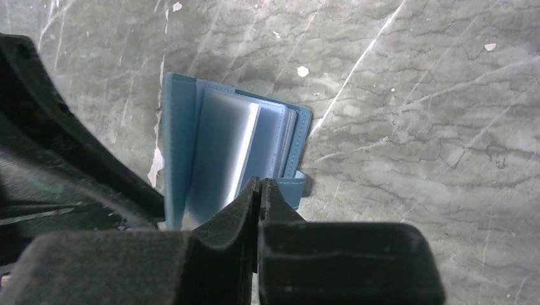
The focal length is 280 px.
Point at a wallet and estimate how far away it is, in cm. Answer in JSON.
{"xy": [235, 131], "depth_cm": 17.5}
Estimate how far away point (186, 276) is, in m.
0.037
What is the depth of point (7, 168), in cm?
11.8
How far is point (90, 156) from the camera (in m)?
0.144
